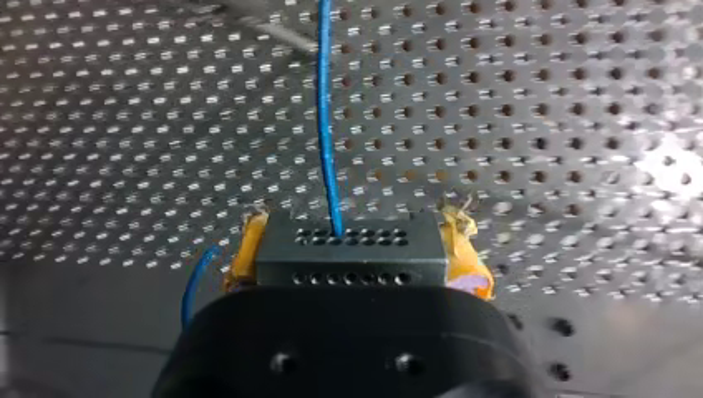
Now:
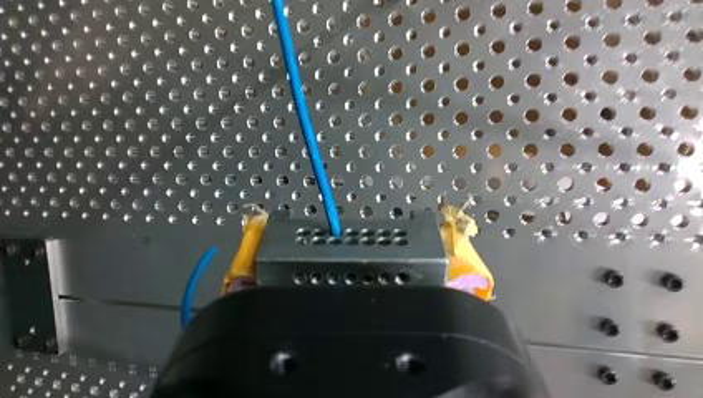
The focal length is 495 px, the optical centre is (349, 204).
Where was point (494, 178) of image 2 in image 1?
hidden
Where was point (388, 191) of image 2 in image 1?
hidden
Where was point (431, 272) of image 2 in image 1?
on the gripper
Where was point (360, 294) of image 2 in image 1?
on the gripper
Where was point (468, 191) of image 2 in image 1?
hidden
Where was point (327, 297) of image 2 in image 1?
on the gripper
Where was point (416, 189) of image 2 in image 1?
hidden
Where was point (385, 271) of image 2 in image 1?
on the gripper
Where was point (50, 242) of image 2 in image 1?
out of view
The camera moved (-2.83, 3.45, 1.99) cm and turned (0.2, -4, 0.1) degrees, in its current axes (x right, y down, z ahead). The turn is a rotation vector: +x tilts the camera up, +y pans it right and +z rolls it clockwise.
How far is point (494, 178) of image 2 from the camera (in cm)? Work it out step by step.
Same point in image 1: hidden, so can't triangulate
Depth by eye ≈ 30.3 cm
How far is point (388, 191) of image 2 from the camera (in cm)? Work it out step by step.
Same point in image 1: hidden, so can't triangulate
Depth by eye ≈ 32.2 cm
